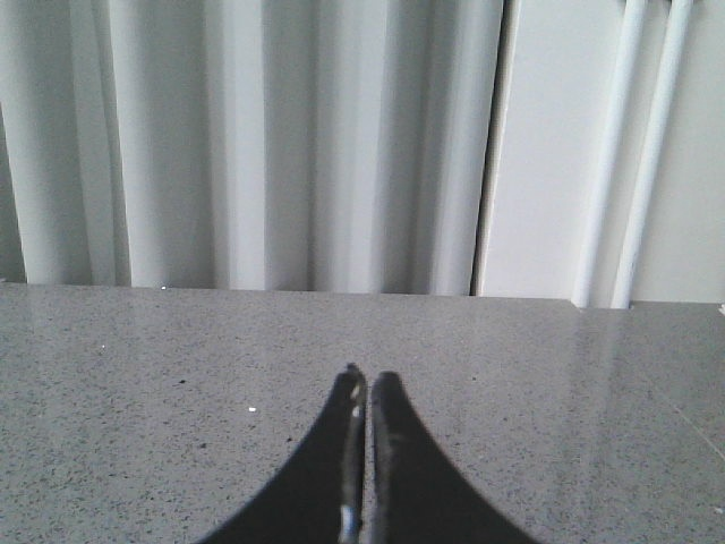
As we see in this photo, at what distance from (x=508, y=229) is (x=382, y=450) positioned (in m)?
0.602

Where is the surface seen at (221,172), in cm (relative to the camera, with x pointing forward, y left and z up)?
(64.5, 16.9, 10.1)

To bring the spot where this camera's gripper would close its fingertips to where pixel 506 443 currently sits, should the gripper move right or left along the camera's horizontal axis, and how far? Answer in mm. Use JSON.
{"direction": "right", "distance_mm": 103}

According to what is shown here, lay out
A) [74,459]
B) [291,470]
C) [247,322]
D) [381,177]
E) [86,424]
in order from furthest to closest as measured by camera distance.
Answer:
[381,177]
[247,322]
[86,424]
[74,459]
[291,470]

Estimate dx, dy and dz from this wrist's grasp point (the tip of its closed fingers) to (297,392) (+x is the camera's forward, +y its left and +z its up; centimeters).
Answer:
(34.4, 5.8, -7.8)

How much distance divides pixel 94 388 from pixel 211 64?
1.168 feet

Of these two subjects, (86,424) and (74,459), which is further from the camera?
(86,424)

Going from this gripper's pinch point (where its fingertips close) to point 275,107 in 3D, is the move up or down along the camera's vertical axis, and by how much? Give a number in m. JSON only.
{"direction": "up", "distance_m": 0.201}

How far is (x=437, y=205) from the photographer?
0.662m

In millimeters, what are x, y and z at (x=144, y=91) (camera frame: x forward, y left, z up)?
(603, 240, 182)

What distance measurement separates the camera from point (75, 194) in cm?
65.5

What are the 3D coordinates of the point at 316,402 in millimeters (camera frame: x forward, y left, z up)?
(449, 41, -116)

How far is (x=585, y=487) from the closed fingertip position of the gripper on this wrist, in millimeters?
314

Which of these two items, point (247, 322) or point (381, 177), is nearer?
point (247, 322)

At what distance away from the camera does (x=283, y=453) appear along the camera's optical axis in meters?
0.388

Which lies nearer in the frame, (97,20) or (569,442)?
(569,442)

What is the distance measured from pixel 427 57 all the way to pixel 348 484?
0.601 meters

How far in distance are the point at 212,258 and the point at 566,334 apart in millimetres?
423

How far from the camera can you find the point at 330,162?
0.644 m

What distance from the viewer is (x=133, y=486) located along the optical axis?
0.351m

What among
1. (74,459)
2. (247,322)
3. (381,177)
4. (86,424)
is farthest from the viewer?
(381,177)

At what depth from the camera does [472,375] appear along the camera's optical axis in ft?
1.649

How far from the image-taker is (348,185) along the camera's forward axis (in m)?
0.650

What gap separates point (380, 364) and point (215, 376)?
14.6 centimetres

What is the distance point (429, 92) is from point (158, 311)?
15.15 inches

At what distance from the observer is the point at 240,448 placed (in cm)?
39.1

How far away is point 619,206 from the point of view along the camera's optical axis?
64.3 centimetres
